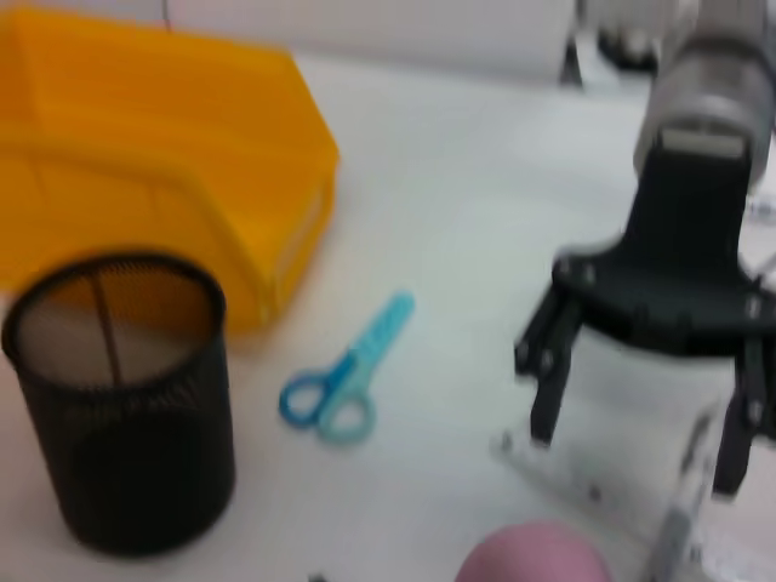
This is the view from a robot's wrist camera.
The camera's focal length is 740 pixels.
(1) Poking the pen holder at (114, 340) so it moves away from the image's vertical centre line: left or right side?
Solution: Right.
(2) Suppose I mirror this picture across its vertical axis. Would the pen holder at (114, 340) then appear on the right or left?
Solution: Right.
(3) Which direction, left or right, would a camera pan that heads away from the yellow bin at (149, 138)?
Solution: Right.
